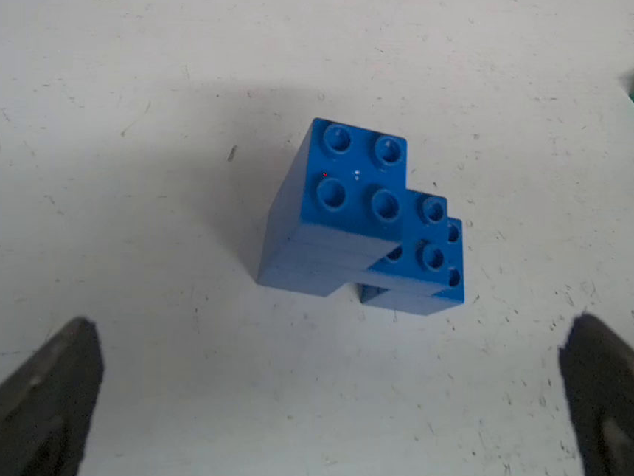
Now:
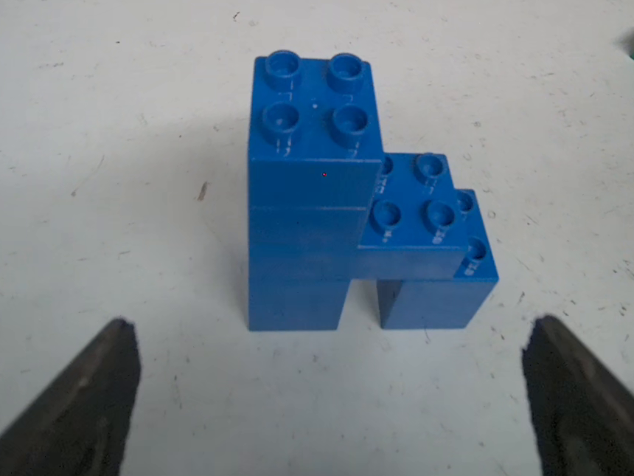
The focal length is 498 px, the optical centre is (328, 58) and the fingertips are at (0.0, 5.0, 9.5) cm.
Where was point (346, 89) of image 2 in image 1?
[384, 168]
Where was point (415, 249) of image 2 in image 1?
[407, 278]
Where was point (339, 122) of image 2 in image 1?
[375, 207]
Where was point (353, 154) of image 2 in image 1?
[382, 234]
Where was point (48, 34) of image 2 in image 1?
out of view
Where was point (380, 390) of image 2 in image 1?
[351, 350]
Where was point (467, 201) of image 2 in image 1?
[454, 232]
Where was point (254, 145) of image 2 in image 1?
[307, 212]
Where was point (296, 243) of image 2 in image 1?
[317, 258]
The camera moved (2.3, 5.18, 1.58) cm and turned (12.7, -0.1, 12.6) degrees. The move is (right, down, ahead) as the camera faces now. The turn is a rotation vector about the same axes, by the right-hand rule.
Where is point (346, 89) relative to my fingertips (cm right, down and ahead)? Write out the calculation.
Match in image 1: (384, 168)
Lens distortion: small
With the camera's turn undone = (384, 168) rotated by (-12.7, 0.1, -12.6) degrees = (426, 274)
Parallax in y = 274 − 89 = 185 px
Pixels from centre = 274 − 58 = 216 px
Depth = (focal length × move down − pixels from centre × move ahead) / parallax = (498 × 5.18 − 216 × 1.58) / 185 = (2579.64 − 341.28) / 185 = 2238.36 / 185 = 12.1 cm
Right of the camera = (x − centre x) × depth / focal length = (346 − 328) × 12.1 / 498 = 0.4 cm
Down from the camera = (y − centre y) × depth / focal length = (89 − 58) × 12.1 / 498 = 0.8 cm
From the fingertips = (right, down, depth) − fingertips = (0.4, 0.8, 12.1) − (0.0, 5.0, 9.5) = (0.4, -4.2, 2.6) cm
Would closing now pinch that exact spot? no
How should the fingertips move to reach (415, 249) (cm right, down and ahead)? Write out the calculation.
Match in image 1: (407, 278)
Lens distortion: small
With the camera's turn undone = (407, 278) rotated by (-12.7, 0.1, -12.6) degrees = (484, 399)
Parallax in y = 399 − 249 = 150 px
Pixels from centre = 399 − 58 = 341 px
Depth = (focal length × move down − pixels from centre × move ahead) / parallax = (498 × 5.18 − 341 × 1.58) / 150 = (2579.64 − 538.78) / 150 = 2040.86 / 150 = 13.6 cm
Right of the camera ≈ 2.4 cm
Down from the camera ≈ 4.9 cm
From the fingertips = (right, down, depth) − fingertips = (2.4, 4.9, 13.6) − (0.0, 5.0, 9.5) = (2.4, -0.1, 4.1) cm
Would closing now pinch that exact spot? no
